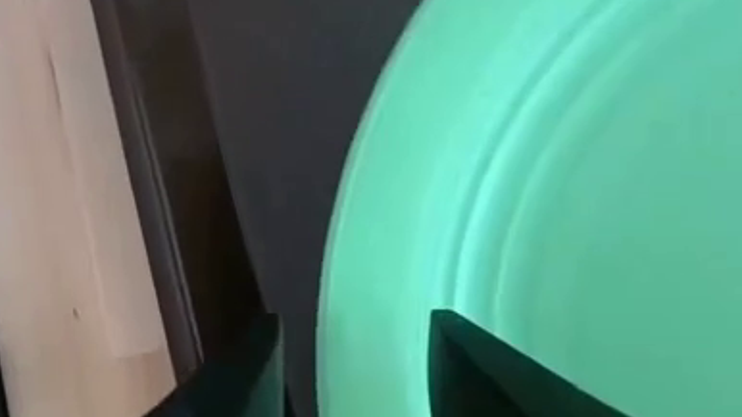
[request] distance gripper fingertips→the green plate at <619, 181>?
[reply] It measures 0.079 metres.
